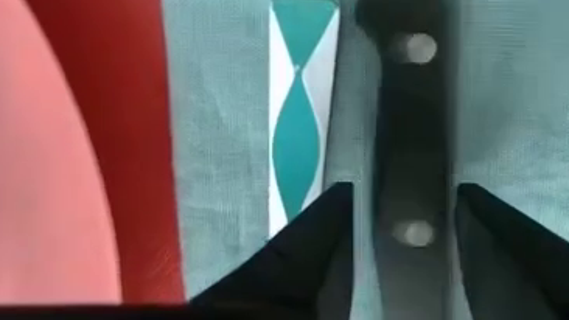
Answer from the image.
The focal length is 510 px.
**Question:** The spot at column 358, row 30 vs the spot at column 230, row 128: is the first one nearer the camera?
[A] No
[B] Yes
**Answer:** B

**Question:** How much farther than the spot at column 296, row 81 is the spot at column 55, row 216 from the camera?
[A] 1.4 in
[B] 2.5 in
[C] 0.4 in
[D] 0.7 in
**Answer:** A

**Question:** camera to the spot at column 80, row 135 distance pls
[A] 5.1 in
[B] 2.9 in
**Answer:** A

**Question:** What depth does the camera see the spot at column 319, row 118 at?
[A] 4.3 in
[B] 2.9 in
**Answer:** A

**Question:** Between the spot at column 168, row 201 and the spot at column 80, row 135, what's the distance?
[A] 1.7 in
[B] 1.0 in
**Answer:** B

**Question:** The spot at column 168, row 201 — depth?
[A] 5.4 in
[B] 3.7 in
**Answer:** A

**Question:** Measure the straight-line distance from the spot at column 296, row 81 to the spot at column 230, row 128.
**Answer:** 1.0 in.

